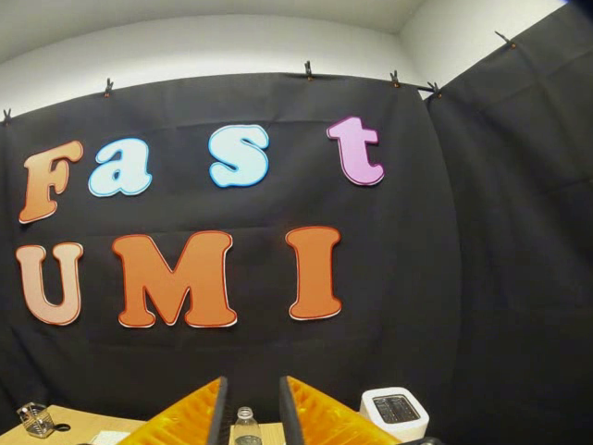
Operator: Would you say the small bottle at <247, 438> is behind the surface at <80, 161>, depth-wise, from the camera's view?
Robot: No
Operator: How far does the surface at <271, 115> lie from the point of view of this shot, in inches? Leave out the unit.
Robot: 37.1
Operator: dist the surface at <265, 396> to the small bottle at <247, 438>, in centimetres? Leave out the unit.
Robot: 31.4
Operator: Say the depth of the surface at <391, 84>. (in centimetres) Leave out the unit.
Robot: 109.3
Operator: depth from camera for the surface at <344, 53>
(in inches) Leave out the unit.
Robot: 55.8
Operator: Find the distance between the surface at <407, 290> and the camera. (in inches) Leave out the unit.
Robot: 34.4
